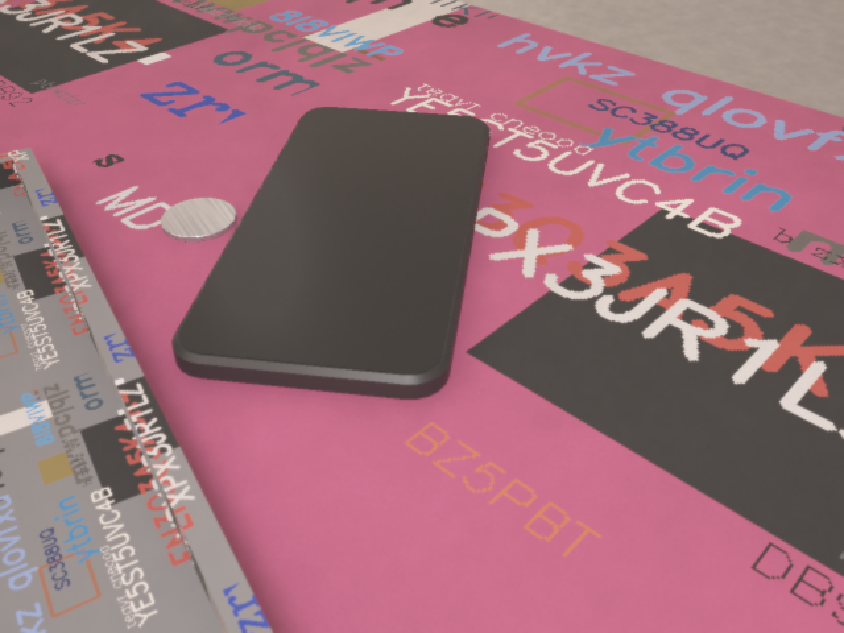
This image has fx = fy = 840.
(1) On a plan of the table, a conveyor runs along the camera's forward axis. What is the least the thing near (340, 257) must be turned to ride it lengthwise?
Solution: 8°
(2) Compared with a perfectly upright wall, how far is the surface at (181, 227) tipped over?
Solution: 90°
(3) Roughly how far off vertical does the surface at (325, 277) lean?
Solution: 90°
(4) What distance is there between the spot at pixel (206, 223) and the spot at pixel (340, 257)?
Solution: 2 inches
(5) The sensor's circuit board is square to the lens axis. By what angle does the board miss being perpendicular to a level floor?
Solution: 39°
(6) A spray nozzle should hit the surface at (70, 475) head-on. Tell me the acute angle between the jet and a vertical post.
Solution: 0°
